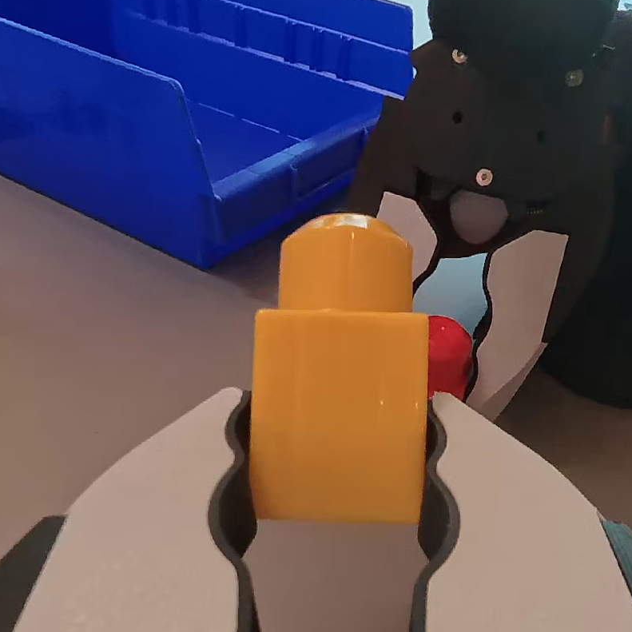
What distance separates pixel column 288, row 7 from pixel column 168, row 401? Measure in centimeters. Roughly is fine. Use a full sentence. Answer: A straight line from pixel column 288, row 7 to pixel column 168, row 401 would be 33 cm long.
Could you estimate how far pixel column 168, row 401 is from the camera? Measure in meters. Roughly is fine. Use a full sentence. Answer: The camera sees pixel column 168, row 401 at a depth of 0.29 m.
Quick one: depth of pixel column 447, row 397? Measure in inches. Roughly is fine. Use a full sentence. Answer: In camera coordinates, pixel column 447, row 397 has a depth of 5 in.
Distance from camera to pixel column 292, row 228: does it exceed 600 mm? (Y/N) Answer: N
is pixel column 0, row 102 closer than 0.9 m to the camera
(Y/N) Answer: Y
